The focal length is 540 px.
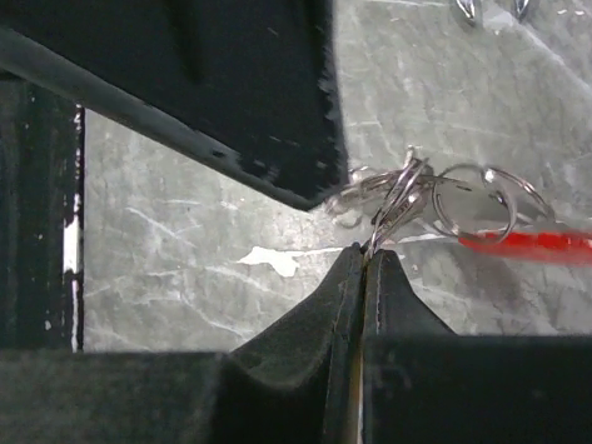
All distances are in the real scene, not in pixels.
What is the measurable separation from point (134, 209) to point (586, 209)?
0.840ft

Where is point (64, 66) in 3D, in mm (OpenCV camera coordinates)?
(-28, -19, 71)

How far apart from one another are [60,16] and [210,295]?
0.259 meters

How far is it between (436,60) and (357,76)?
0.045 metres

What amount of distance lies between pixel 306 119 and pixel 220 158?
0.054ft

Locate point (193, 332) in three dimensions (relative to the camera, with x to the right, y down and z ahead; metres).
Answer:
(-0.055, 0.061, 0.320)

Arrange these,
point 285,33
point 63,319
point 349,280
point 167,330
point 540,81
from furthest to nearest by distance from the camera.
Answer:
1. point 63,319
2. point 167,330
3. point 540,81
4. point 349,280
5. point 285,33

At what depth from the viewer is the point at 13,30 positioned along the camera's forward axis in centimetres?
6.7

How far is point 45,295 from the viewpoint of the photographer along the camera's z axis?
0.359 metres

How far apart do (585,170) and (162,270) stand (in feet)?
0.786

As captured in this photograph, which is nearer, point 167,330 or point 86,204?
point 167,330

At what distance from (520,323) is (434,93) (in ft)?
0.420

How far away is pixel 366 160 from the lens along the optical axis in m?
0.294

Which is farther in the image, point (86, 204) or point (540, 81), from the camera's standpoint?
point (86, 204)

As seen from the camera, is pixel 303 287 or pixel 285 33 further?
pixel 303 287

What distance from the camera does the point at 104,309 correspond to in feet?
1.128

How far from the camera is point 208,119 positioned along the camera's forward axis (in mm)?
85

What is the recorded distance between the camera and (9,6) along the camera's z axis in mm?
66

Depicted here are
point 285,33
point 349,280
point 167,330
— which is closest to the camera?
point 285,33

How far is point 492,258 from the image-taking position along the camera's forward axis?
0.861ft

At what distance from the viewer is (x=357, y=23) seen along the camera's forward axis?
305mm

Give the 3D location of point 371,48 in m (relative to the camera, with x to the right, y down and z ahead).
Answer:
(0.043, -0.098, 0.300)

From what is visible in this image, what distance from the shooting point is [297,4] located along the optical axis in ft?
0.281
